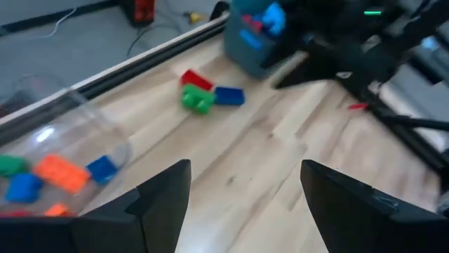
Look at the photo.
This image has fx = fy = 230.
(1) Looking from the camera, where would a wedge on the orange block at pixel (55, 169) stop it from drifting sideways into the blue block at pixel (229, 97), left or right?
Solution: Right.
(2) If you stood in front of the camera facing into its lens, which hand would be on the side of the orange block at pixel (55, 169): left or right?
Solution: Right.
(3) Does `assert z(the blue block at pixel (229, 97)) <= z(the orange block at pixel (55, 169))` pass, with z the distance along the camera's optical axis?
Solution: No.
